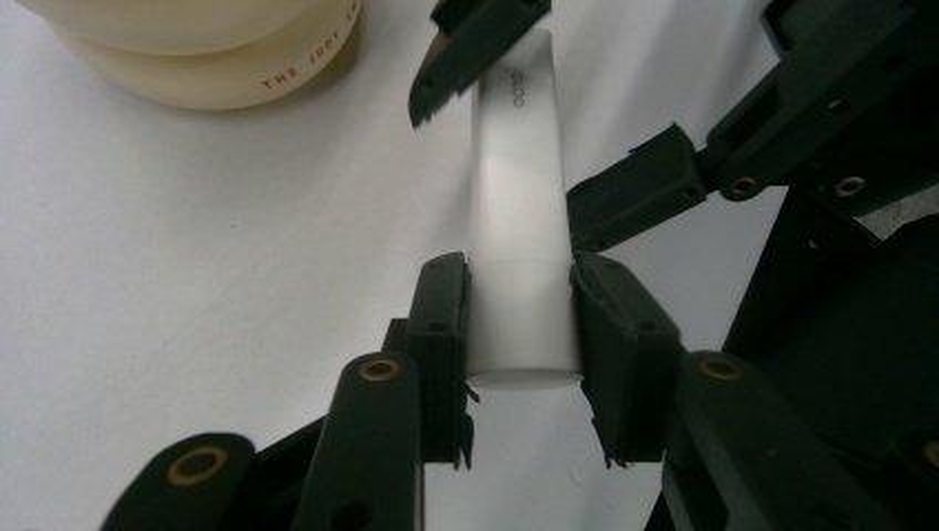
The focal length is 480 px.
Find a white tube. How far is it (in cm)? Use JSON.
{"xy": [523, 357], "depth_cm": 7.7}
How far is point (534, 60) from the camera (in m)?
0.101
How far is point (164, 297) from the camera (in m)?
0.162
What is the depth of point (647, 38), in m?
0.204
